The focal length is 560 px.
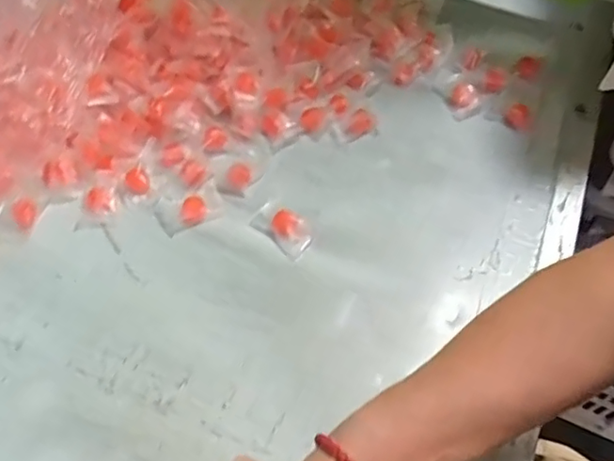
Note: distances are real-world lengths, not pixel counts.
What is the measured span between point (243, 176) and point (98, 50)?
0.184 m

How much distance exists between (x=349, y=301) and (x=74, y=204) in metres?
0.262

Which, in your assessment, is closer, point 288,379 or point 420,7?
point 288,379

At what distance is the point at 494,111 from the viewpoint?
0.556 m

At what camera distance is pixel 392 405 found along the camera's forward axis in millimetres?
300

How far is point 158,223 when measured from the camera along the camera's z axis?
49.2 cm

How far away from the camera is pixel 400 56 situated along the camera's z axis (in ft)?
1.923

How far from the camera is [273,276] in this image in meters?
0.462

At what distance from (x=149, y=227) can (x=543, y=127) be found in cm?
38.3

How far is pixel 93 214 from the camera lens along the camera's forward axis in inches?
19.54

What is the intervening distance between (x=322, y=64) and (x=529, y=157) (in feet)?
0.732

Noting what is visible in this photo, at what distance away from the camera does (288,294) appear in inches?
17.76

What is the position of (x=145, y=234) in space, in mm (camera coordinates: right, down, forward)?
(-142, 4, 487)

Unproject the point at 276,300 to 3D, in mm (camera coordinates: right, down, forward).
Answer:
(-24, 56, 449)

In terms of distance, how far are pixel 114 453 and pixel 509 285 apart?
1.071 feet

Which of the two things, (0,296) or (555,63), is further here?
(555,63)

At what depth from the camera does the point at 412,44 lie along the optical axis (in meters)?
0.590

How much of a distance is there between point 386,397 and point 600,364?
112 millimetres

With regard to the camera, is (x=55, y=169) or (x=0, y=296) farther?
(x=55, y=169)

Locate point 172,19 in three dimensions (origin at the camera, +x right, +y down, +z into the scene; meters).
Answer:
(-0.134, -0.209, 0.552)

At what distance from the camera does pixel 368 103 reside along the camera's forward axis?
558 mm

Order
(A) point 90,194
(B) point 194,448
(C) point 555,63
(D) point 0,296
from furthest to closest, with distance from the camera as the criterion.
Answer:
1. (C) point 555,63
2. (A) point 90,194
3. (D) point 0,296
4. (B) point 194,448

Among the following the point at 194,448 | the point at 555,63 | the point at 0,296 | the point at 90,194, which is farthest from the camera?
the point at 555,63
